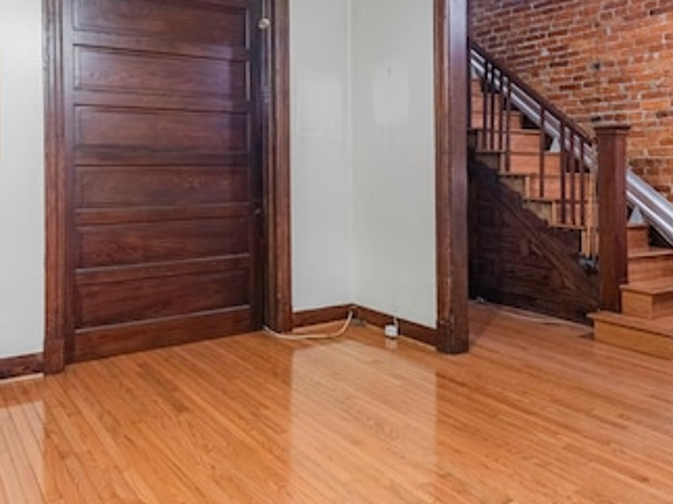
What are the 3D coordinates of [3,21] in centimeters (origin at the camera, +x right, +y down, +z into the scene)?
(-174, -120, 293)

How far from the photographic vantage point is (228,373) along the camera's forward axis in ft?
11.1

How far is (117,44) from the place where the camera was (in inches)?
135

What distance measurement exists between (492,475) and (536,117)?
3624 mm

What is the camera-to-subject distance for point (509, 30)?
587 centimetres

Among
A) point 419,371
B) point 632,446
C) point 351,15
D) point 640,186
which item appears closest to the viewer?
point 632,446

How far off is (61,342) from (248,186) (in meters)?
1.54

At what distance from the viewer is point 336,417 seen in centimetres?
284

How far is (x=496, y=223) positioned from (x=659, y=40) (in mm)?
1864

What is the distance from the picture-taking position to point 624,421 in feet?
9.50

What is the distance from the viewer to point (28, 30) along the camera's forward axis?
3010 mm

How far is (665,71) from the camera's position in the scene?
15.7 feet

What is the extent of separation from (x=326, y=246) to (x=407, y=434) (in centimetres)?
187

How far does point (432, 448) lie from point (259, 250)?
79.0 inches

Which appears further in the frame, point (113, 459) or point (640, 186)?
point (640, 186)

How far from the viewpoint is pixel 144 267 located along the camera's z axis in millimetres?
3713

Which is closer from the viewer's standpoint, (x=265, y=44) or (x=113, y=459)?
(x=113, y=459)

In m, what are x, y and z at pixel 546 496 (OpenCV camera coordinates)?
(0.69, 0.81, 2.24)

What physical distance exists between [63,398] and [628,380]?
2.87 m

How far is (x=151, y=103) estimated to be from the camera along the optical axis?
361 cm

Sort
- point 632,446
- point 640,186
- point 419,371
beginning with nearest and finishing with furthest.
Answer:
1. point 632,446
2. point 419,371
3. point 640,186

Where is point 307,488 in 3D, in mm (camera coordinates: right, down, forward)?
(-113, 806, 2229)

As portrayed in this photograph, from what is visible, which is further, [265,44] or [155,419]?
[265,44]
